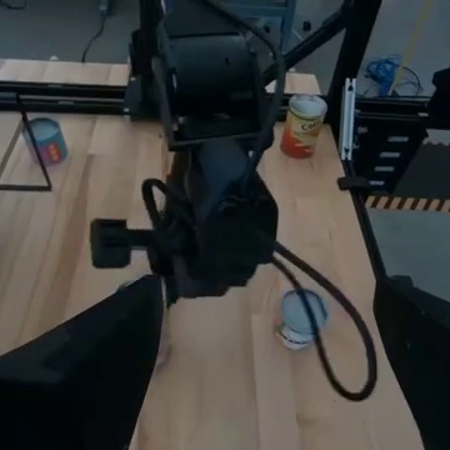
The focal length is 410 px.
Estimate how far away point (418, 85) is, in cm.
255.8
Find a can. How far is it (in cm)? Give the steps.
Position in the image: (306, 110)
Endpoints: (297, 156), (310, 95)
Span in the image = sqrt((310 - 297)^2 + (156 - 95)^2) = 62 px
True span ≈ 11.2 cm
Depth = focal length * true span / span in the image = 410 * 11.2 / 62 = 74.1 cm
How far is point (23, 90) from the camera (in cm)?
80.3
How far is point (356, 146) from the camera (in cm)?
89.4
